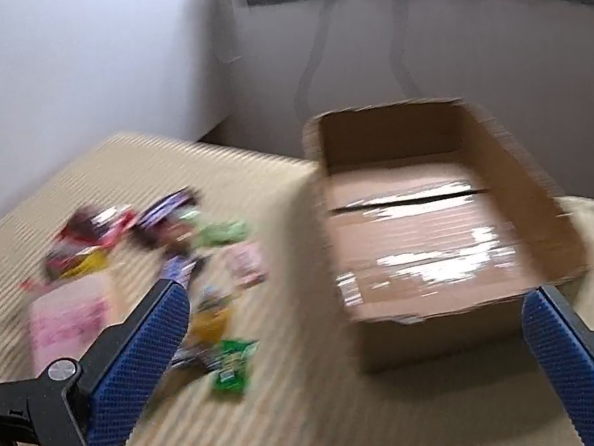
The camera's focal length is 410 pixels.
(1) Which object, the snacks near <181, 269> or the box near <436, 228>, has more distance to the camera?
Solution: Looks like the box.
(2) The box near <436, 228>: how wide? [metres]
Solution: Something like 0.187 metres.
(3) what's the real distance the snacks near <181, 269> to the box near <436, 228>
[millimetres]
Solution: It's about 219 millimetres.
